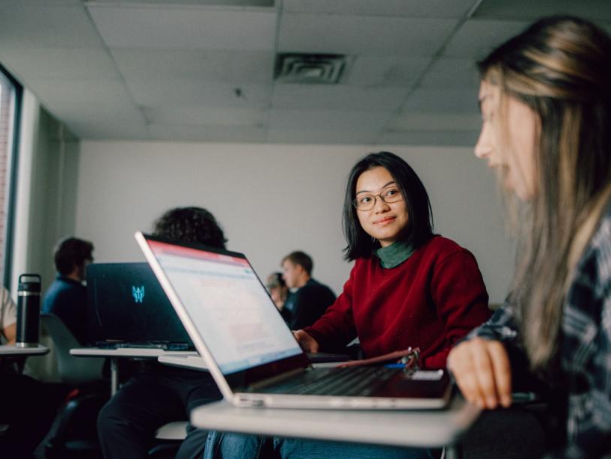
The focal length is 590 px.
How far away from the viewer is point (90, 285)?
2.07m

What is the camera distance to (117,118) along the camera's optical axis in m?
5.59

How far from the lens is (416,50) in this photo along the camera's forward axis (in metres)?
4.08

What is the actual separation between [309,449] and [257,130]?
5036 millimetres

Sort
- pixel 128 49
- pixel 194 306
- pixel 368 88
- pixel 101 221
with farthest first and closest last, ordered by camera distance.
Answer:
pixel 101 221, pixel 368 88, pixel 128 49, pixel 194 306

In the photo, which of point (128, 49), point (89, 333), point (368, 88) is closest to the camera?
point (89, 333)

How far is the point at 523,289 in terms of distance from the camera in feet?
2.71

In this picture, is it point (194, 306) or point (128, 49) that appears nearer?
point (194, 306)

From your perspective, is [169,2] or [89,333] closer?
[89,333]

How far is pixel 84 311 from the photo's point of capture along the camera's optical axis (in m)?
3.24

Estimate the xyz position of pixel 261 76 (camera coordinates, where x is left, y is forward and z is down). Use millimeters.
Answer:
(344, 4560, -1194)

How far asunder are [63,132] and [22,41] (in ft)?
6.88

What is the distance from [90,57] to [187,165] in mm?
2280

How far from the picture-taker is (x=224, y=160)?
21.1ft

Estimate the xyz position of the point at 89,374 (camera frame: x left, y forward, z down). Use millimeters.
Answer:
(1064, 2875, 714)

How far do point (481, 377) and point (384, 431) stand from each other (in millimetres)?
194

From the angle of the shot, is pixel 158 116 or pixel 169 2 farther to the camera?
pixel 158 116

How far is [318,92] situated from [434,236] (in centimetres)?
350

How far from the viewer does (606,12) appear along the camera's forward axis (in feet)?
12.0

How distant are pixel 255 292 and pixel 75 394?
5.68ft

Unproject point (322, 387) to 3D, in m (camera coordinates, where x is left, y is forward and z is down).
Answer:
(-0.02, 0.84, 0.22)

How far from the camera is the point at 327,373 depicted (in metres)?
1.03

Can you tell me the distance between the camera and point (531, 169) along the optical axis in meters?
0.79
